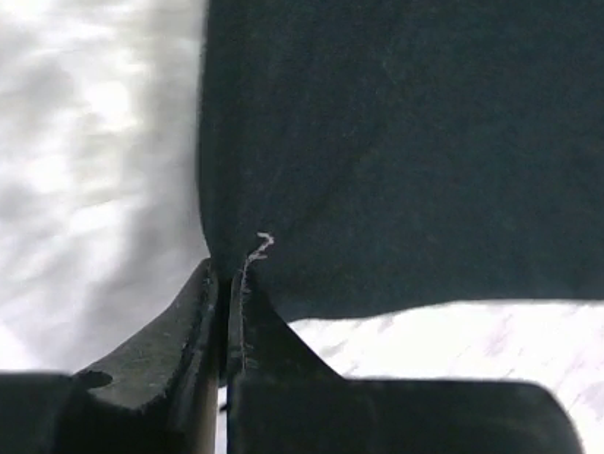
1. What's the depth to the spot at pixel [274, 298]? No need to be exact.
19 cm.
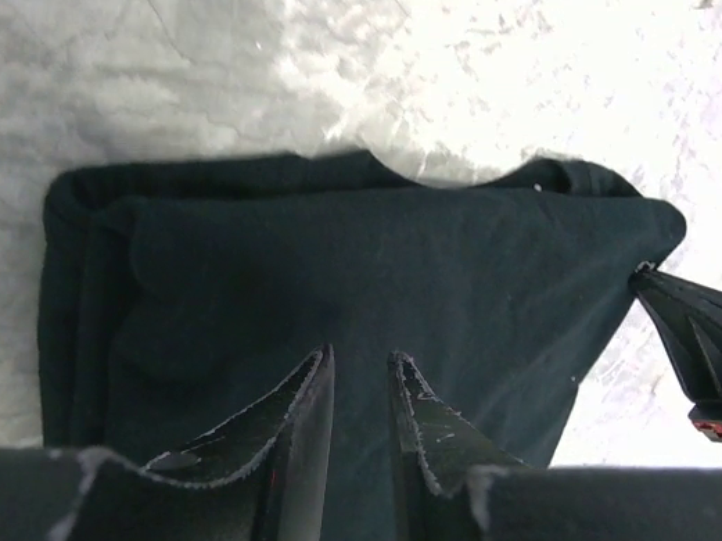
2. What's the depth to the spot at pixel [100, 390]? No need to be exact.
15 cm.
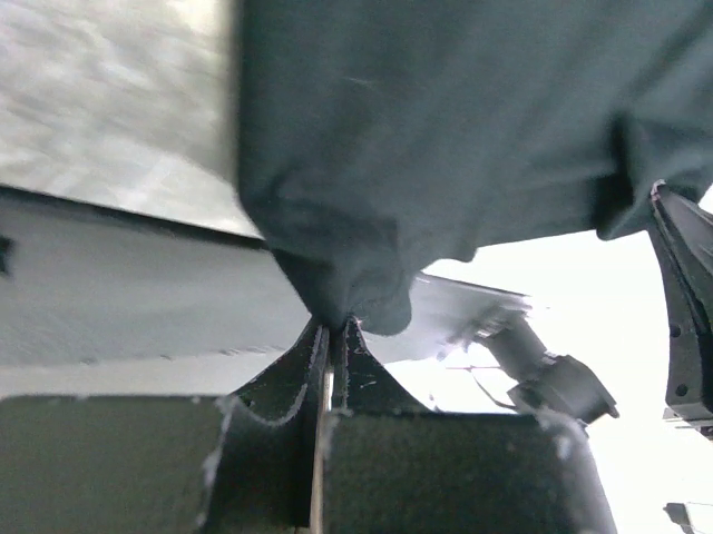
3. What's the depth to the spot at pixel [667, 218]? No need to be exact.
24 cm.
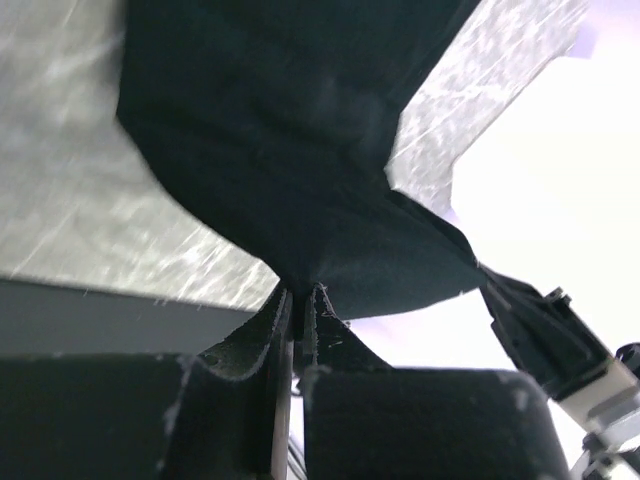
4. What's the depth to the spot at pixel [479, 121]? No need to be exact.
64 cm.
